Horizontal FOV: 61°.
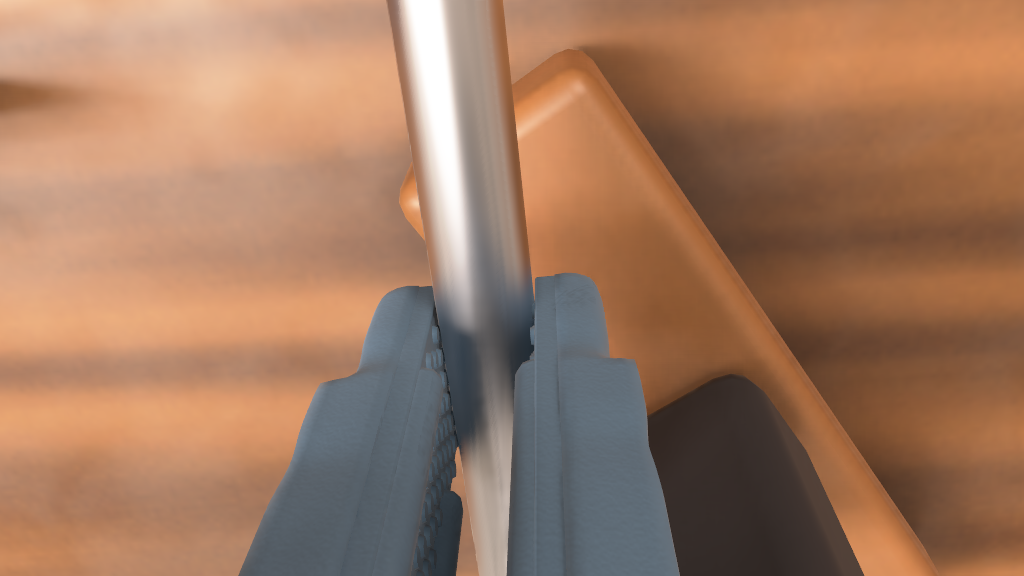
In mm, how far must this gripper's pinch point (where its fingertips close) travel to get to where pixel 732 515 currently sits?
51

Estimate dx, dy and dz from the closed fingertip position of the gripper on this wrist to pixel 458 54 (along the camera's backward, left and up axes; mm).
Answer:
(38, 4, 42)

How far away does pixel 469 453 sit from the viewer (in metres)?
0.146

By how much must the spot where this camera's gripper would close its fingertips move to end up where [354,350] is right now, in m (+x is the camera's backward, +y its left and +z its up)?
(-0.077, 0.039, -0.006)

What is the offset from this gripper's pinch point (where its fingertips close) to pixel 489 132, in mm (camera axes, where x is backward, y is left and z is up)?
(32, 0, 33)

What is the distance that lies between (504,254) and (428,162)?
0.018m

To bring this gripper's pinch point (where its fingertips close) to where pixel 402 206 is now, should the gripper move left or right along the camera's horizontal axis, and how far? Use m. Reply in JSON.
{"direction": "left", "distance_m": 0.020}

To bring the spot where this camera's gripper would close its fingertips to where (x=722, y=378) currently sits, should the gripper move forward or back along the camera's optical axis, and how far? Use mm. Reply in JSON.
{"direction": "forward", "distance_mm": 37}

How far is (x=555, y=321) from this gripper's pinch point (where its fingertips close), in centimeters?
2.5

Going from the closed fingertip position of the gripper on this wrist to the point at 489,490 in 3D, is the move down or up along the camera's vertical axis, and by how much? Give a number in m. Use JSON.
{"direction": "down", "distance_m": 0.023}

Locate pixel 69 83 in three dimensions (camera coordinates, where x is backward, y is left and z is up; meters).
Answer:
(-0.200, 0.102, 0.047)

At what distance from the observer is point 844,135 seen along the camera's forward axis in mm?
202

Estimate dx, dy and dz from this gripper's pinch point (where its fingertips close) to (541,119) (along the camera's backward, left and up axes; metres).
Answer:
(-0.018, -0.009, 0.044)

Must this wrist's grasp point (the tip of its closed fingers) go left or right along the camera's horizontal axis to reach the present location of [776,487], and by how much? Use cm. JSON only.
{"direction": "right", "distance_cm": 5.0}

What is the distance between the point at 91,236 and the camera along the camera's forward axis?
217 millimetres

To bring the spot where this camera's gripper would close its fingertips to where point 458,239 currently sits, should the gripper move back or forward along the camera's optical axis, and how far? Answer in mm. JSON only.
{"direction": "back", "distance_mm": 26}

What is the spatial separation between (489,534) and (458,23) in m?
0.087

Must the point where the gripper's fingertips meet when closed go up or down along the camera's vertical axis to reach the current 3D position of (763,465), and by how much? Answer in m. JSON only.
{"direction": "down", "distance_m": 0.022}

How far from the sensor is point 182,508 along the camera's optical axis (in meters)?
0.255
